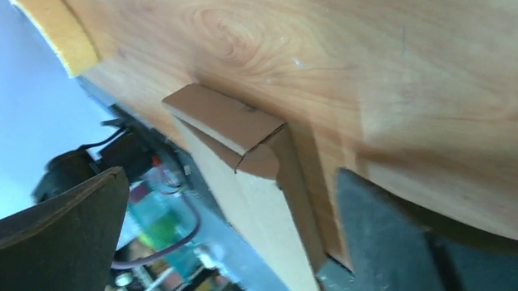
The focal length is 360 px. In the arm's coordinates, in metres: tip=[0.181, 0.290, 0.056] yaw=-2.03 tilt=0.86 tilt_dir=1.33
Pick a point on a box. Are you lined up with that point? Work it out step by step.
Box: at (239, 142)
Going straight down, the gripper lands at: (284, 122)
Gap right in the picture ≈ -0.009 m
Gap up in the picture ≈ -0.009 m
Picture right, in the arm's axes = (cos(yaw), sin(yaw)) = (cos(-2.03), sin(-2.03)) = (-0.443, -0.896)
Picture up, in the arm's axes = (-sin(yaw), cos(yaw)) = (0.896, -0.443)
Move = gap right · picture right + gap up · picture up = -0.009 · (-0.443, -0.896) + (-0.009) · (0.896, -0.443) = (-0.004, 0.012) m
New position = tip + move = (0.181, 0.290) + (-0.004, 0.012) = (0.177, 0.302) m
Distance to move = √((-0.004)² + 0.012²) = 0.013 m
Lined up (within 0.02 m)? 0.013 < 0.02, so yes
